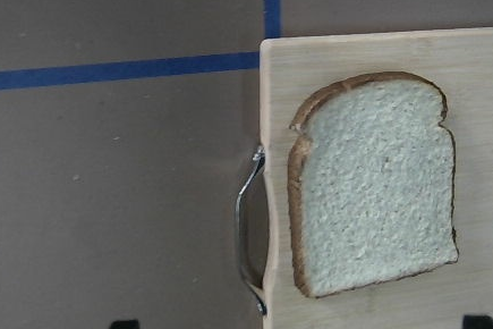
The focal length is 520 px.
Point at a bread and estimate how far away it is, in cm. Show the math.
Location: (373, 152)
Edge pixels: (288, 189), (454, 177)
Size in pixels = √((454 − 288)² + (189 − 177)²) = 166 px
Actual size ≈ 10.5 cm
Distance = focal length × actual size / size in pixels = 520 × 10.5 / 166 = 32.9 cm
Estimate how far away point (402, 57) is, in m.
0.313
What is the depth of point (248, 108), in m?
0.316
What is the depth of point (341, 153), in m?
0.309
